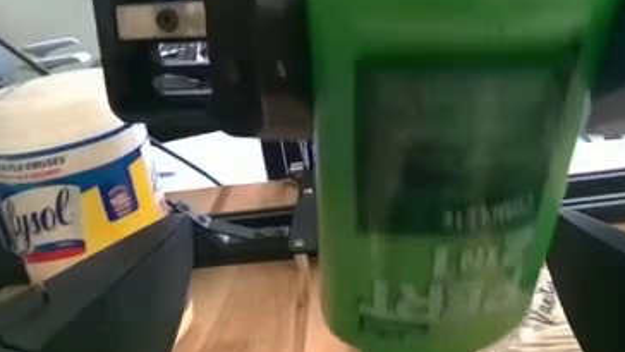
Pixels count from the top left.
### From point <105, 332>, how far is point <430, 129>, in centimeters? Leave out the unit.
4.9

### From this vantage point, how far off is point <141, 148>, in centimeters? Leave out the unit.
39.7

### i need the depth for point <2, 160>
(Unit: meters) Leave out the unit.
0.356

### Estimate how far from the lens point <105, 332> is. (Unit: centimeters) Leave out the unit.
7.3

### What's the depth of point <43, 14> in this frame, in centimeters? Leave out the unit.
313.2

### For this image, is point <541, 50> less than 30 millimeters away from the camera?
no

